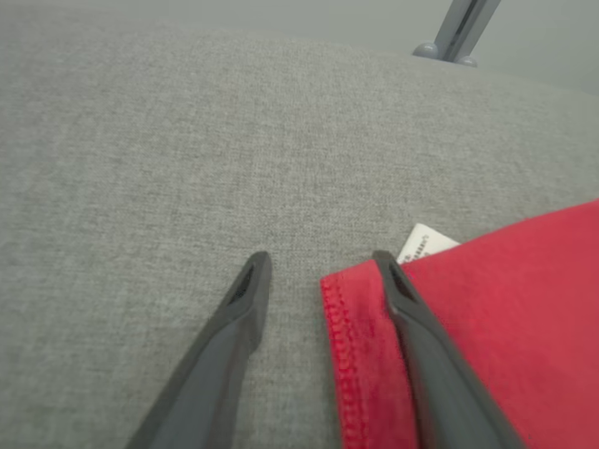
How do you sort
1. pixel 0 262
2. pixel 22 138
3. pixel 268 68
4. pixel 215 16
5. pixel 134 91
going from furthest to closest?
1. pixel 215 16
2. pixel 268 68
3. pixel 134 91
4. pixel 22 138
5. pixel 0 262

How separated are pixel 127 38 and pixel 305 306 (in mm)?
177

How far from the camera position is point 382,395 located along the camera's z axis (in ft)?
0.240

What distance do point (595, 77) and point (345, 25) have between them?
17.74 inches

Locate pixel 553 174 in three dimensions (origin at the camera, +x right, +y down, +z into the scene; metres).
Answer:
(0.135, -0.027, 0.148)

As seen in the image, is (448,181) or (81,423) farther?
(448,181)

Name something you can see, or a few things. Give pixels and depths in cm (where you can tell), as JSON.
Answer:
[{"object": "garment", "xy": [584, 312]}, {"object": "white care label", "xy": [425, 244], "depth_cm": 11.1}]

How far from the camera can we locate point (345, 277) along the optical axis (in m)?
0.096

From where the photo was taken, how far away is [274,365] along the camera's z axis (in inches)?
3.33

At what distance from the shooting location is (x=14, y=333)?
8.4 cm

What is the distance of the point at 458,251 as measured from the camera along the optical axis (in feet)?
0.344

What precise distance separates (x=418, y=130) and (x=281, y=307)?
0.383 ft

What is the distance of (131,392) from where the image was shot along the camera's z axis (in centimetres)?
7.8

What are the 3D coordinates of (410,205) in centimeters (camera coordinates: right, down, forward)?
(4.6, -0.8, 12.3)

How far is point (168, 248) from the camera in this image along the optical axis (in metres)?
0.101

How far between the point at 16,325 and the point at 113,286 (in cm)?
2.5

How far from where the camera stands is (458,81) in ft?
0.648
